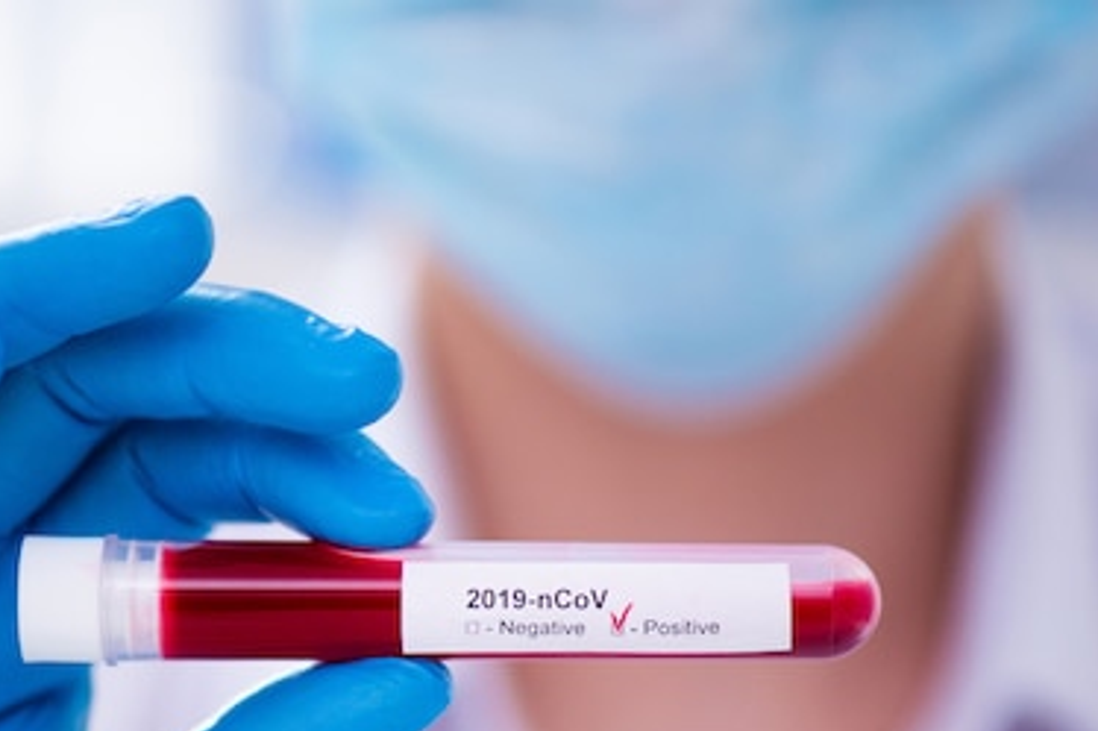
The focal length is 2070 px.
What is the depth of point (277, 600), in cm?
24.3
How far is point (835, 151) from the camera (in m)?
0.32
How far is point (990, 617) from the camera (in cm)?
36.2
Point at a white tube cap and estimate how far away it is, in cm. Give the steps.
Pixel: (60, 600)
Edge pixels: (60, 538), (60, 662)
Apparent span = 662 − 538 = 124 px
Physical span ≈ 1.4 cm
Depth = focal length × physical span / apparent span = 2070 × 1.4 / 124 = 23.4 cm
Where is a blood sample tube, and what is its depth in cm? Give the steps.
Pixel: (435, 603)
Edge pixels: (19, 597), (876, 603)
Apparent span = √((876 − 19)² + (603 − 597)²) = 857 px
Physical span ≈ 10.0 cm
Depth = focal length × physical span / apparent span = 2070 × 10.0 / 857 = 24.2 cm
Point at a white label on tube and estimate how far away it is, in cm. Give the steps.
Pixel: (591, 606)
Edge pixels: (400, 606), (788, 609)
Apparent span = √((788 − 400)² + (609 − 606)²) = 388 px
Physical span ≈ 4.5 cm
Depth = focal length × physical span / apparent span = 2070 × 4.5 / 388 = 24.0 cm
